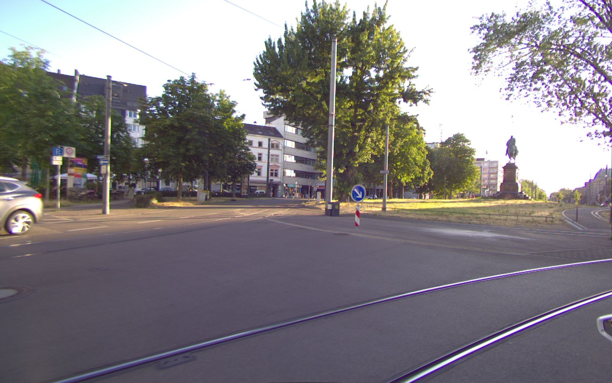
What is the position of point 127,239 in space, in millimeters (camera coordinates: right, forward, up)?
(-4944, 8582, -1211)

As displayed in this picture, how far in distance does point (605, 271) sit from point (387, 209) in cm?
1813

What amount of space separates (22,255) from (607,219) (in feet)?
92.1

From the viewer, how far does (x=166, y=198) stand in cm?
3325

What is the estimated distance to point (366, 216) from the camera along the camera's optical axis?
20018 millimetres

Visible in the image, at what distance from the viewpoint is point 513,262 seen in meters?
7.47

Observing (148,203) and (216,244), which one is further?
(148,203)

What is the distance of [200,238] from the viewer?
9084 mm

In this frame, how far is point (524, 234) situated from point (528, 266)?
7.25 m

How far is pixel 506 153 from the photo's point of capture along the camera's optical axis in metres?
53.6

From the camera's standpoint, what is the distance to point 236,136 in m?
38.9

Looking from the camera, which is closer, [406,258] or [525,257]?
[406,258]

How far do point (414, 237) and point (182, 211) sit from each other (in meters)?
14.7

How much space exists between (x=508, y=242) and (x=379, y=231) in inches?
165

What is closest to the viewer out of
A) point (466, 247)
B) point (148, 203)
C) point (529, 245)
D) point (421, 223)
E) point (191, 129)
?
point (466, 247)

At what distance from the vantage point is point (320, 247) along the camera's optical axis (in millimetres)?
8170

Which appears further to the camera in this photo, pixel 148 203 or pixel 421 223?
pixel 148 203

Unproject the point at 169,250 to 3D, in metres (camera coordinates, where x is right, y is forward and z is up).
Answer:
(-3.16, 7.11, -1.24)

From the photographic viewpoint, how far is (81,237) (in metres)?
8.82

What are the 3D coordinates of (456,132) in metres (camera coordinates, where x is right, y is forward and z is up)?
(35.87, 75.97, 14.18)

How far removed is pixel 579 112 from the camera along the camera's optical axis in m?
27.3

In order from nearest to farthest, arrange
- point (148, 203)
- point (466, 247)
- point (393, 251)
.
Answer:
point (393, 251)
point (466, 247)
point (148, 203)

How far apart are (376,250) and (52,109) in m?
23.9
